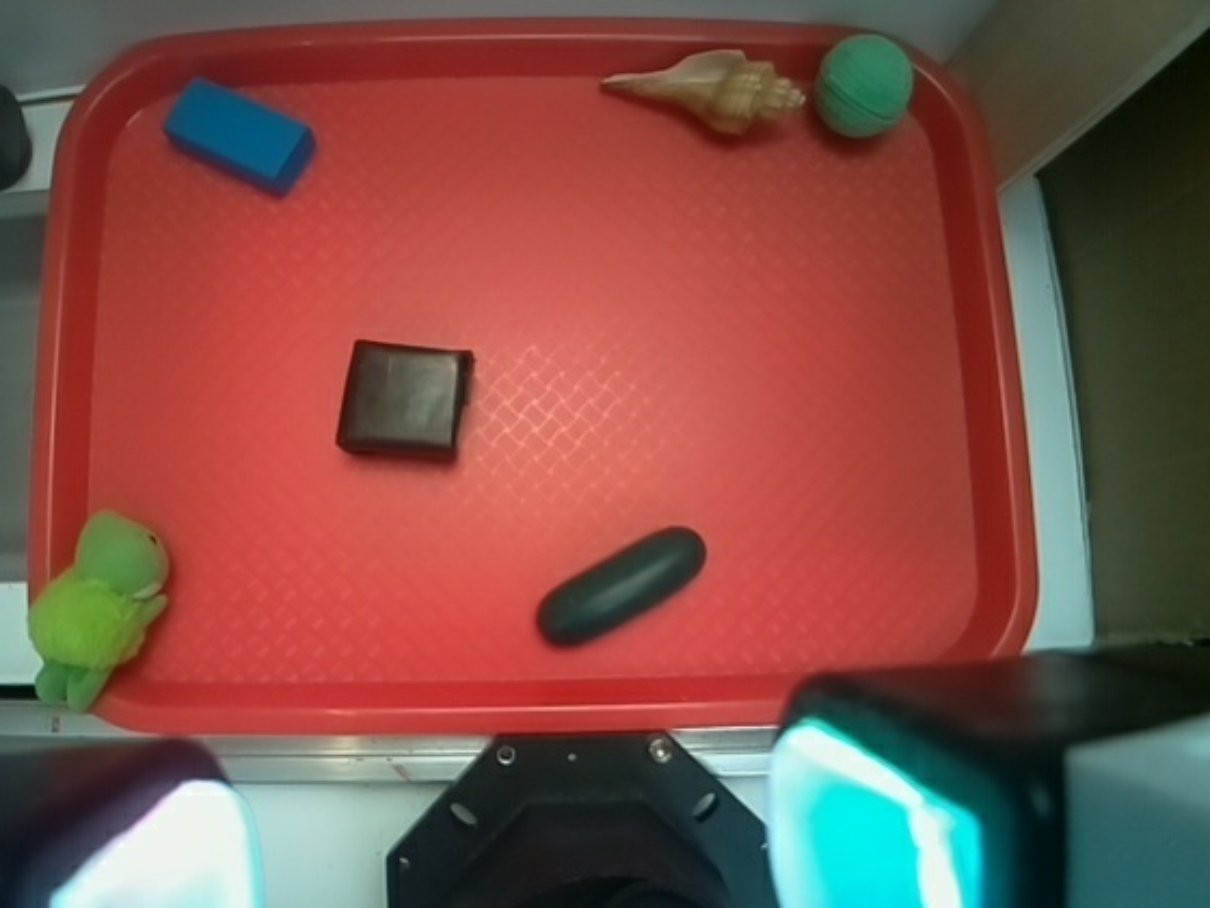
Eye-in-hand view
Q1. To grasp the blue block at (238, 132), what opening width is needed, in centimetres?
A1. 3.3cm

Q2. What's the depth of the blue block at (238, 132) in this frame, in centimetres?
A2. 29.7cm

